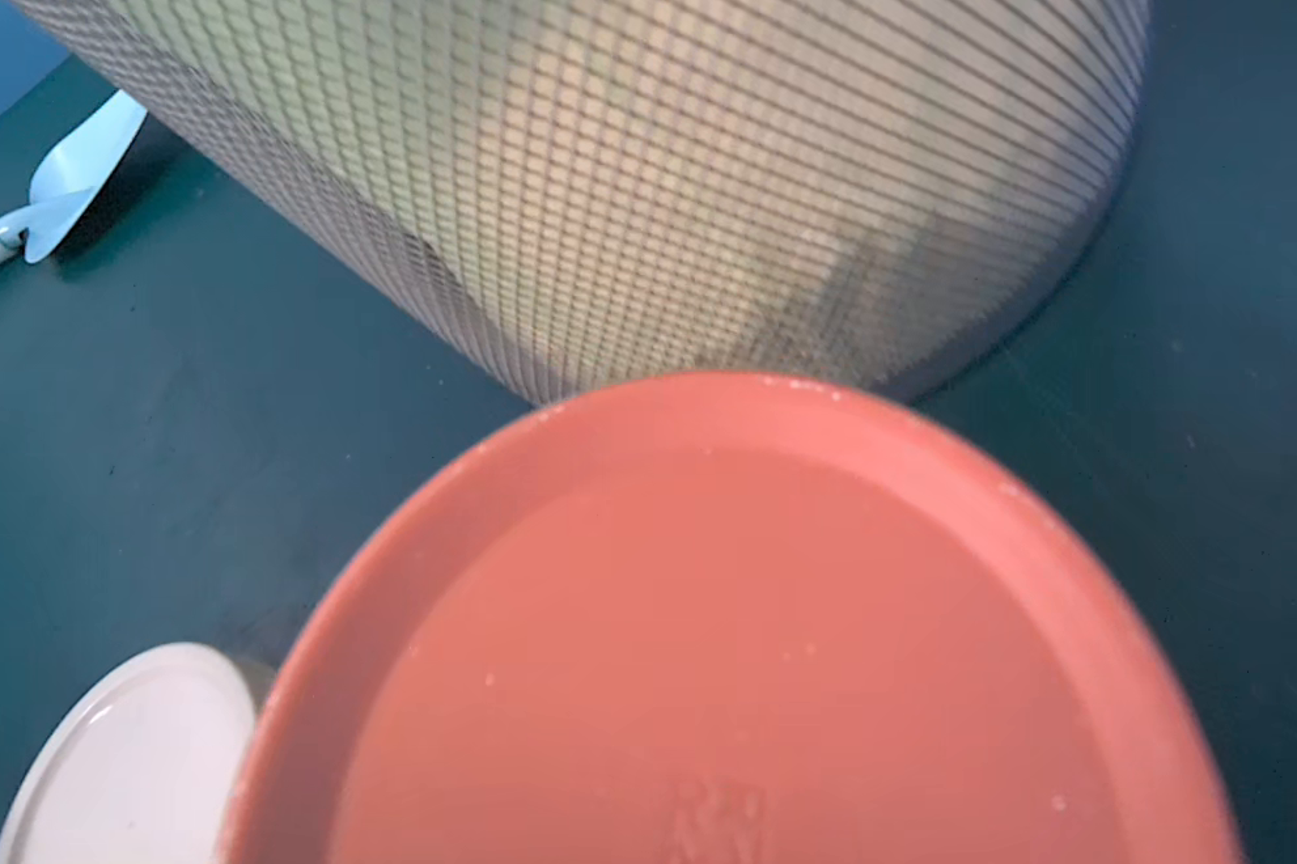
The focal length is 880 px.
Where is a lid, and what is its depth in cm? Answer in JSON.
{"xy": [734, 862], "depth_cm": 6.2}
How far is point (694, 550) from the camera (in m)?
0.072
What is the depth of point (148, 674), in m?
0.227
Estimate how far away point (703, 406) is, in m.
0.077
